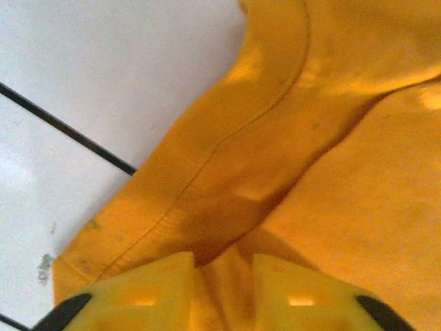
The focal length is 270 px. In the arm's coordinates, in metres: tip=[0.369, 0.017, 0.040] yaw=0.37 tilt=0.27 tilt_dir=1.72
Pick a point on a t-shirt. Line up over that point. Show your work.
T-shirt: pixel (331, 138)
Where the gripper would land: (220, 242)
Error right in the picture ~ 0.043 m
Error up in the picture ~ 0.042 m
Picture right, in the arm's axes = (cos(yaw), sin(yaw)) = (cos(0.37), sin(0.37)) = (0.932, 0.362)
Picture up, in the arm's axes = (-sin(yaw), cos(yaw)) = (-0.362, 0.932)
Move = error right * picture right + error up * picture up = 0.043 * (0.932, 0.362) + 0.042 * (-0.362, 0.932) = (0.025, 0.055) m
New position = tip + move = (0.369, 0.017) + (0.025, 0.055) = (0.394, 0.072) m
Distance to move = sqrt(0.025**2 + 0.055**2) = 0.060 m
Already lined up (within 0.02 m)? 0.060 >= 0.02, so no
